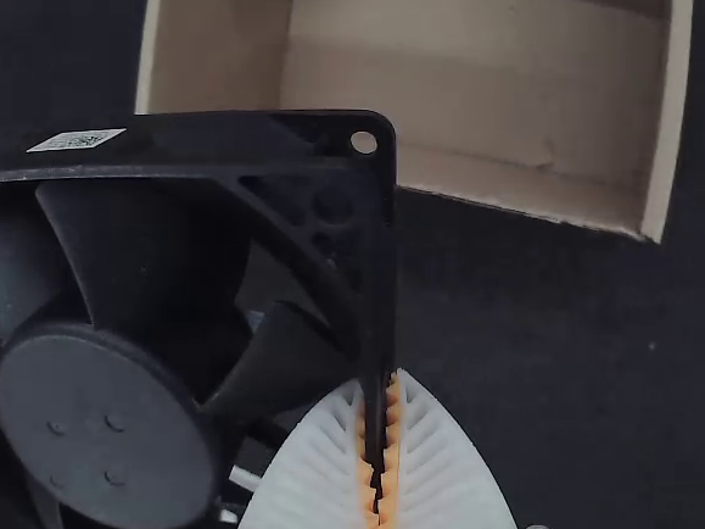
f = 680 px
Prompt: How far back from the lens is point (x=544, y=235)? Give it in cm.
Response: 26.4 cm.

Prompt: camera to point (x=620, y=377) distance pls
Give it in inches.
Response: 10.2 in.

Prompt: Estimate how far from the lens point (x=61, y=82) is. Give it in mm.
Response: 372 mm.

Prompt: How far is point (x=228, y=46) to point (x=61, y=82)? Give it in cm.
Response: 18.0 cm.

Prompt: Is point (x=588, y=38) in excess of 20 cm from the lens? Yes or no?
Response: Yes.

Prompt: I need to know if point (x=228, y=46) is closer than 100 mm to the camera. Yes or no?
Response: No.

